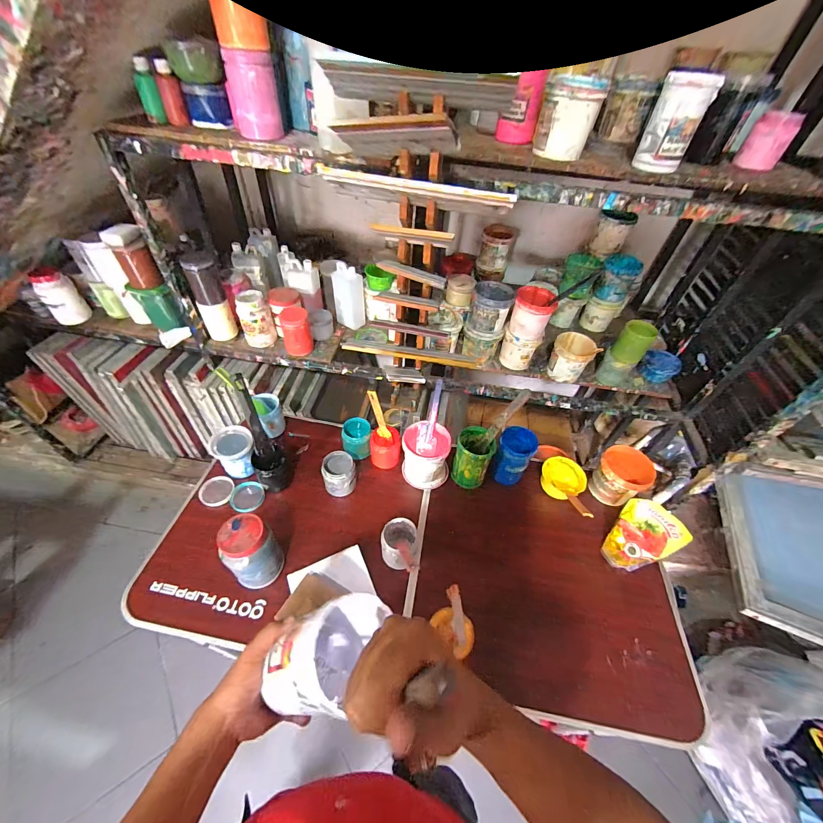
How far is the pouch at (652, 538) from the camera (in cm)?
79.1
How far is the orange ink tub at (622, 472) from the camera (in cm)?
94.2
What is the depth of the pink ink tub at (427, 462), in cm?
95.1
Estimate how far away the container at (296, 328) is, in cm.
114.4
